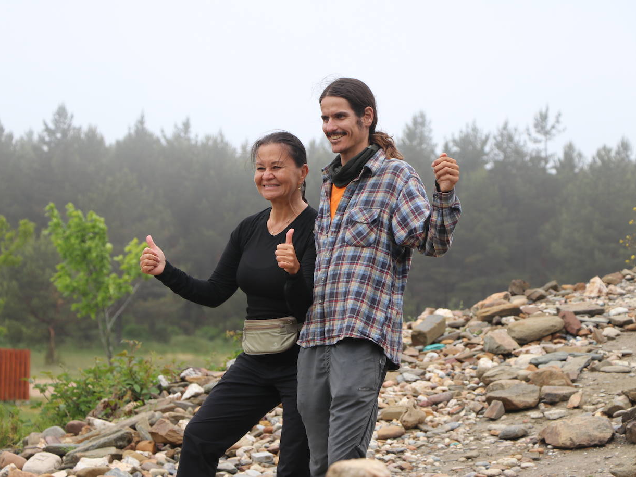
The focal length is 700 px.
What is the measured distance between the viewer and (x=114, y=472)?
4.73m

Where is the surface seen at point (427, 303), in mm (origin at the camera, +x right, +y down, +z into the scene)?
(5226, 3098, 33249)

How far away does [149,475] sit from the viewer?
492cm

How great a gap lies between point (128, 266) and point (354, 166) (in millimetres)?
16228

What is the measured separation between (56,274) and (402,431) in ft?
46.4

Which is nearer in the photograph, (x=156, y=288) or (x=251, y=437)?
(x=251, y=437)

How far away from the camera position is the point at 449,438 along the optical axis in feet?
18.4

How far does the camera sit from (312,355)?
281 cm

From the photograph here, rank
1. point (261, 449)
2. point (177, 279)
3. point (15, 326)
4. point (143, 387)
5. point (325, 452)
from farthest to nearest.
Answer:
point (15, 326) → point (143, 387) → point (261, 449) → point (177, 279) → point (325, 452)

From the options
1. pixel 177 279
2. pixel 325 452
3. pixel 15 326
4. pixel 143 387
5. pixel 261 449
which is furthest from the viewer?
pixel 15 326

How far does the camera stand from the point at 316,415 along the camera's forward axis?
279cm

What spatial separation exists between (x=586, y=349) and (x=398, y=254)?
497cm

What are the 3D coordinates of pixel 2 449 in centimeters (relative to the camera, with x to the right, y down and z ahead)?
(-300, 200, 659)

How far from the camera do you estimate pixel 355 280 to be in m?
2.72

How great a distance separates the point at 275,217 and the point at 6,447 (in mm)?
4902

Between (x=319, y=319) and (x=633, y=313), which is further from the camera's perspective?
(x=633, y=313)

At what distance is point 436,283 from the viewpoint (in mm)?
33626

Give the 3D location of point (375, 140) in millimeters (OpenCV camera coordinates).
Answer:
(250, -425, 3009)

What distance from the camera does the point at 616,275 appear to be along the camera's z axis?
400 inches

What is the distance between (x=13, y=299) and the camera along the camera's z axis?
1200 inches

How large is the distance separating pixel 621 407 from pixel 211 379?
3849 millimetres

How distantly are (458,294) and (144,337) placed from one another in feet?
50.0

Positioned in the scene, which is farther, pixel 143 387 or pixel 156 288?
pixel 156 288
